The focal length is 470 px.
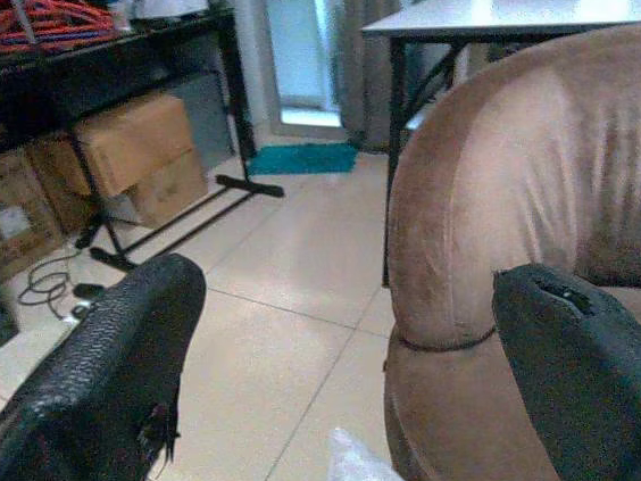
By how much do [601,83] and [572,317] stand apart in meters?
0.732

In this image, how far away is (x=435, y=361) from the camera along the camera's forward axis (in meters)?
0.645

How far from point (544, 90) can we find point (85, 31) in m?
1.113

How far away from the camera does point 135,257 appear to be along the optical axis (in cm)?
158.0

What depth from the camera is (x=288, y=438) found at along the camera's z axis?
978mm

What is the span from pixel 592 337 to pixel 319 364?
110.2 cm

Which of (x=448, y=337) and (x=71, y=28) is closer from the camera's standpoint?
(x=448, y=337)

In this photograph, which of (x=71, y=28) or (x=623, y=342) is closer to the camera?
(x=623, y=342)

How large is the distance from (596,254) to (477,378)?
282mm

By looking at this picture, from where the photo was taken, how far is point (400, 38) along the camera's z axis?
0.973 meters

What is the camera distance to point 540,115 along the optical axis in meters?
0.657

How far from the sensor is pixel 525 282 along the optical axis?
91 mm

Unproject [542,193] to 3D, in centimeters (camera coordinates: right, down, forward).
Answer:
(31.4, -6.6, 66.1)

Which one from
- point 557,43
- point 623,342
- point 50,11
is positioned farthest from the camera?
point 50,11

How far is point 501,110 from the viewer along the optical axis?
640 mm

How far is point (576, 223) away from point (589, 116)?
153 mm

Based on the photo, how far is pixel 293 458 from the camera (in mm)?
938

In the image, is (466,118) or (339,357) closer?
(466,118)

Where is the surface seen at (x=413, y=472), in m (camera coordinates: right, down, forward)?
(0.111, 0.279, 0.556)

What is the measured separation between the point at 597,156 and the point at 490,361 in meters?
0.332

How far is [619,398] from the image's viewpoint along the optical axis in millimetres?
64

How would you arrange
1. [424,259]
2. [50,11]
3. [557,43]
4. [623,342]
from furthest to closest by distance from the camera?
[50,11] > [557,43] > [424,259] > [623,342]

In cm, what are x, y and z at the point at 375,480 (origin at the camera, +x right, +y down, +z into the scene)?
(6.2, 27.1, 52.2)
